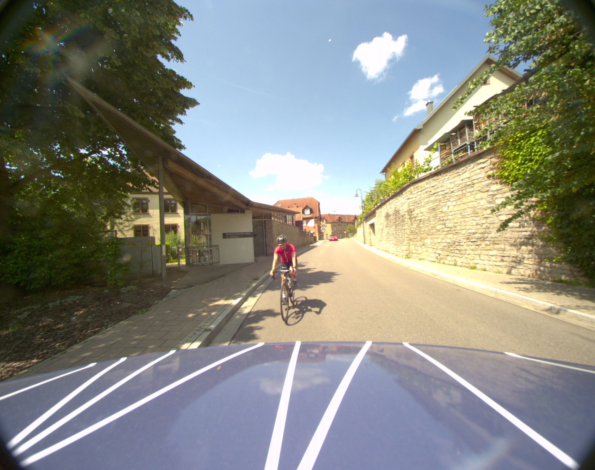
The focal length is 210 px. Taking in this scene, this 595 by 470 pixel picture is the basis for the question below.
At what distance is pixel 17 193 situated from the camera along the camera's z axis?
5.97m

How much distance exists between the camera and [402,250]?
11.7 meters

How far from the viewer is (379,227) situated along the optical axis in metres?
18.0

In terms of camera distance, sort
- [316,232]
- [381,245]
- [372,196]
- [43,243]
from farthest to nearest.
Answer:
[316,232], [372,196], [381,245], [43,243]

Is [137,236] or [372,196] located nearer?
[372,196]

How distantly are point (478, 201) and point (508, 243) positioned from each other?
1710 millimetres

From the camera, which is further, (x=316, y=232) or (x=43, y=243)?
(x=316, y=232)

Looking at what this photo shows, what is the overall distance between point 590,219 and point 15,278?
13147 mm

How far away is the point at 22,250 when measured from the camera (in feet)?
17.1

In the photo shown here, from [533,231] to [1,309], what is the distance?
1390 cm

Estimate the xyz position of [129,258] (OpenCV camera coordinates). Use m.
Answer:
(-6.79, 0.87, 8.40)

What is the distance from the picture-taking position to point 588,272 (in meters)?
4.53

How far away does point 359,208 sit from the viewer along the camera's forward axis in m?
26.6

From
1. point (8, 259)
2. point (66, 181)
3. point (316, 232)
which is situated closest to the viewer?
point (8, 259)

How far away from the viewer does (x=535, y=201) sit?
13.4 ft

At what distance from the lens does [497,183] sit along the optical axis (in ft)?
21.7

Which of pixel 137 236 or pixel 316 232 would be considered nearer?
pixel 137 236

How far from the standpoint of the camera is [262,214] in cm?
1532

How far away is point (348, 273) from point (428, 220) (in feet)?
14.8

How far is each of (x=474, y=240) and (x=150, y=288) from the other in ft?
36.2

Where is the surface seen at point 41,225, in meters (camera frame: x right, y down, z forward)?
(-7.03, -0.31, 5.71)

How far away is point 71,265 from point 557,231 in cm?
1278

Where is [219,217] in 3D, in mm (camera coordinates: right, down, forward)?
(-4532, -1111, 11905)
